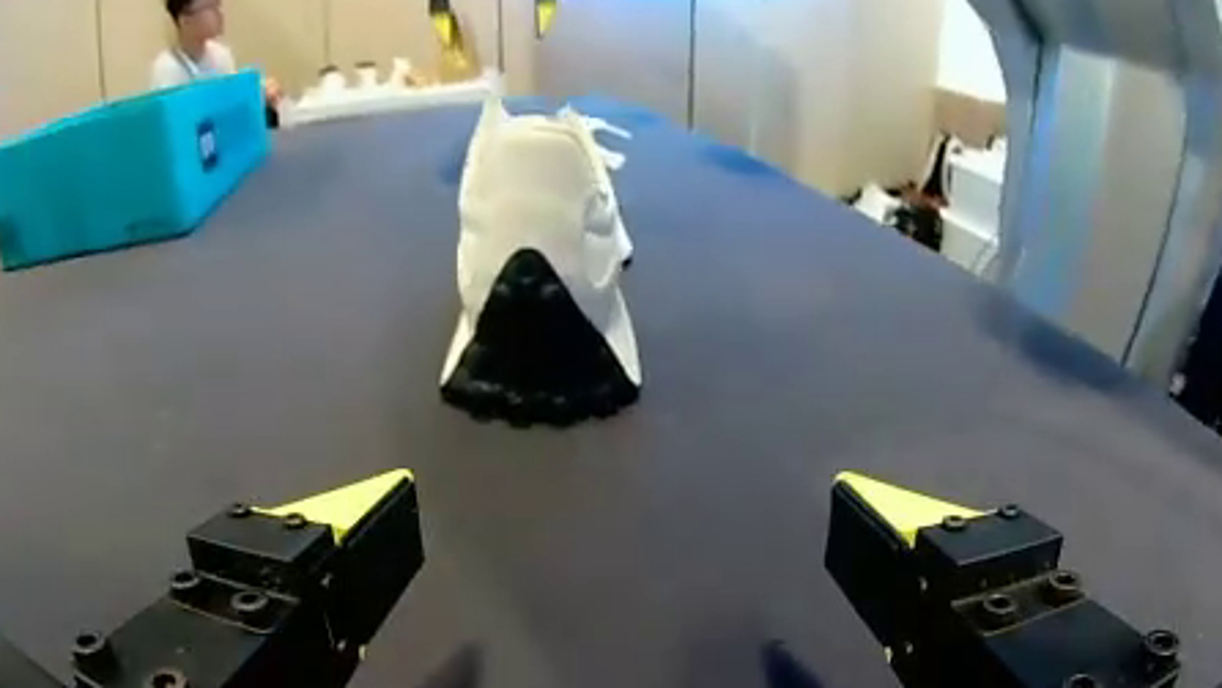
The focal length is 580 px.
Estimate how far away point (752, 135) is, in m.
2.568
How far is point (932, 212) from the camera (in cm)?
227.5
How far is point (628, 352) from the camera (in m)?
0.263
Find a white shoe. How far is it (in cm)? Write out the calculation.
Pixel: (543, 352)
Opposite edges: (537, 419), (566, 114)
Apparent size = sqrt((566 - 537)**2 + (419 - 114)**2) = 306 px
Actual size ~ 12.8 cm
Distance = focal length * actual size / apparent size = 580 * 12.8 / 306 = 24.3 cm
